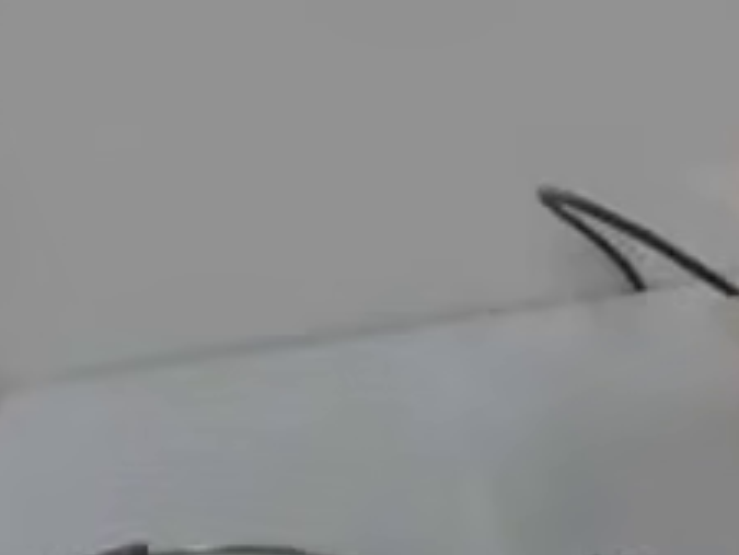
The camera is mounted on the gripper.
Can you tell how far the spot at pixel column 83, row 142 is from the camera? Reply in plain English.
Seen from the camera, the spot at pixel column 83, row 142 lies at a depth of 694 mm.

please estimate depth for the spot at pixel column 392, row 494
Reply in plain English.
Measured from the camera, the spot at pixel column 392, row 494 is 578 mm away.

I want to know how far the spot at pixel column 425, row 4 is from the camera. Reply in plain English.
The camera depth at the spot at pixel column 425, row 4 is 680 mm.

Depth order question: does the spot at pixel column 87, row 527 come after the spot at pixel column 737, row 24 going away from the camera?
No

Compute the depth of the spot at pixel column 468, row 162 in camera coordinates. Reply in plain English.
Along the camera's viewing axis, the spot at pixel column 468, row 162 is 722 mm out.

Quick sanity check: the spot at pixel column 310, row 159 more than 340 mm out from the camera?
Yes

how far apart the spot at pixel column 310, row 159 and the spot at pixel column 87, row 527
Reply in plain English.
The 3D distance between the spot at pixel column 310, row 159 and the spot at pixel column 87, row 527 comes to 276 mm.

